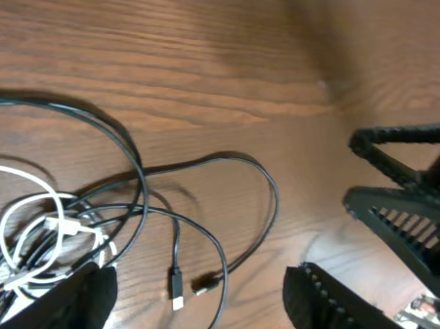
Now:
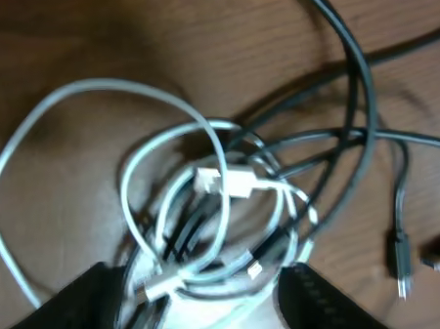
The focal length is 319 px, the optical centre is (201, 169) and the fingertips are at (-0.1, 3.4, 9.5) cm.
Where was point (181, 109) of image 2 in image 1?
[40, 185]
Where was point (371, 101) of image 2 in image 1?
[146, 193]
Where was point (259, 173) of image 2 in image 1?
[83, 223]
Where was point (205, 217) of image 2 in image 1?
[49, 245]
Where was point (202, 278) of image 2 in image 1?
[41, 281]
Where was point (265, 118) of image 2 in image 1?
[93, 194]
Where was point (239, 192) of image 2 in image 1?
[69, 232]
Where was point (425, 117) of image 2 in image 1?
[193, 203]
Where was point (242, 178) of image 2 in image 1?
[71, 224]
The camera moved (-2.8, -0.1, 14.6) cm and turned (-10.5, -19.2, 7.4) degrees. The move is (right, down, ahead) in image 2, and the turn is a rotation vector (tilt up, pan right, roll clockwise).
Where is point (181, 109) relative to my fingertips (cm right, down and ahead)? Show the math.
In image 1: (40, 185)
Lens distortion: small
Corrected for the turn = (40, 185) rotated by (10.5, 19.2, -7.4) degrees = (158, 139)
Parallax in y = 139 - 109 = 30 px
Pixels from centre = 139 - 169 = -30 px
Depth = (focal length * move down - pixels from centre * move ahead) / parallax = (319 * (-0.1) - (-30) * 14.6) / 30 = (-31.9 - (-438)) / 30 = 406.1 / 30 = 13.5 cm
Right of the camera = (x - centre x) * depth / focal length = (181 - 201) * 13.5 / 319 = -0.8 cm
Down from the camera = (y - centre y) * depth / focal length = (109 - 169) * 13.5 / 319 = -2.5 cm
From the fingertips = (right, down, depth) - fingertips = (-0.8, -2.5, 13.5) - (-0.1, 3.4, 9.5) = (-0.7, -5.9, 4.0) cm
Would the fingertips close on that exact spot? no
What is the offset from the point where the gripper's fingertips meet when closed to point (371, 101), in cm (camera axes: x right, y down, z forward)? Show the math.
In image 1: (146, 193)
Lens distortion: small
Corrected for the turn = (146, 193) rotated by (10.5, 19.2, -7.4) degrees = (254, 134)
Parallax in x = 254 - 371 = -117 px
Pixels from centre = 254 - 201 = 53 px
Depth = (focal length * move right - pixels from centre * move ahead) / parallax = (319 * (-2.8) - 53 * 14.6) / (-117) = (-893.2 - 773.8) / (-117) = -1667 / (-117) = 14.2 cm
Right of the camera = (x - centre x) * depth / focal length = (371 - 201) * 14.2 / 319 = 7.6 cm
Down from the camera = (y - centre y) * depth / focal length = (101 - 169) * 14.2 / 319 = -3.0 cm
From the fingertips = (right, down, depth) - fingertips = (7.6, -3.0, 14.2) - (-0.1, 3.4, 9.5) = (7.7, -6.4, 4.7) cm
Would the fingertips close on that exact spot? no
